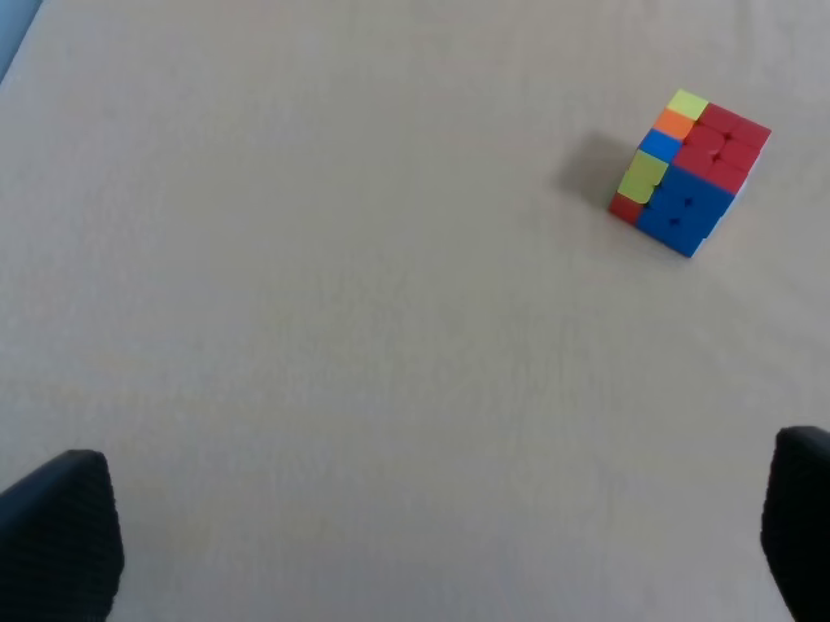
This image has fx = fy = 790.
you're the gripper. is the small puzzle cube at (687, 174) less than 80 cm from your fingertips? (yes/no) yes
